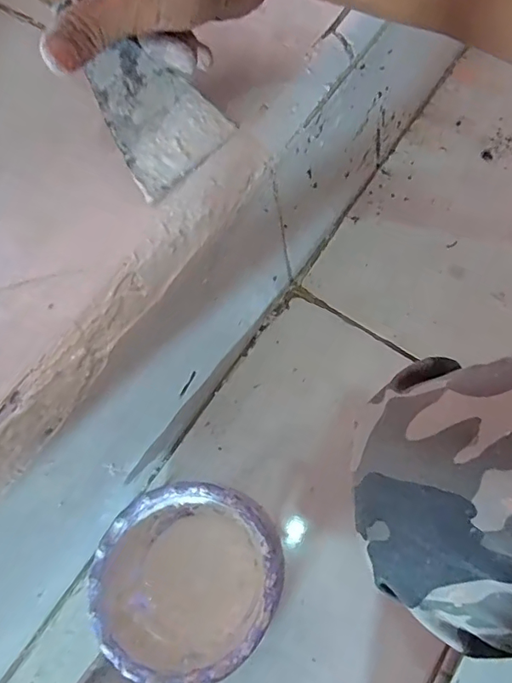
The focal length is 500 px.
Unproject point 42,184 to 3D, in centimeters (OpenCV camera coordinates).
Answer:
(-12.7, -9.6, 31.7)

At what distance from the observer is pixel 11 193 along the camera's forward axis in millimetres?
318

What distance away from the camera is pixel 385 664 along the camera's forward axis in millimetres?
375

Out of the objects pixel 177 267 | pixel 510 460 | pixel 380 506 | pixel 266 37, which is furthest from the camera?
pixel 266 37

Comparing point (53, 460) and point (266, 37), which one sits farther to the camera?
point (266, 37)

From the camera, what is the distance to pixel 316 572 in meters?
0.40

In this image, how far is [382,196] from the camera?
504 millimetres

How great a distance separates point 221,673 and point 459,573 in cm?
19.5

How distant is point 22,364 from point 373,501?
0.643 feet

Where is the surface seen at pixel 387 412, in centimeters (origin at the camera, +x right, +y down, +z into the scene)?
(7.3, 3.9, 27.0)

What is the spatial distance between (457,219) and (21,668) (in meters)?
0.54

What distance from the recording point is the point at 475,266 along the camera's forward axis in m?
0.47

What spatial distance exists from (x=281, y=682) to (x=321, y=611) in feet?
0.18

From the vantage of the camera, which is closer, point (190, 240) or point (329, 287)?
point (190, 240)

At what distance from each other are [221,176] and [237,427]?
0.22 metres

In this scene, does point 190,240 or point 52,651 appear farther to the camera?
point 52,651

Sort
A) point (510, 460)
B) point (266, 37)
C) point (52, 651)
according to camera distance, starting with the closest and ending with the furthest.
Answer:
1. point (510, 460)
2. point (266, 37)
3. point (52, 651)

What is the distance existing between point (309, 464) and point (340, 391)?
0.226ft

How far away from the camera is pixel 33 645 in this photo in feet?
1.34

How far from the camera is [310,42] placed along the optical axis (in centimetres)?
33.3

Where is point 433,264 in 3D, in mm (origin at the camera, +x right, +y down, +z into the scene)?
(176, -76, 481)

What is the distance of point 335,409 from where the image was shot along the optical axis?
0.44 metres

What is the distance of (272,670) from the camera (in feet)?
1.24
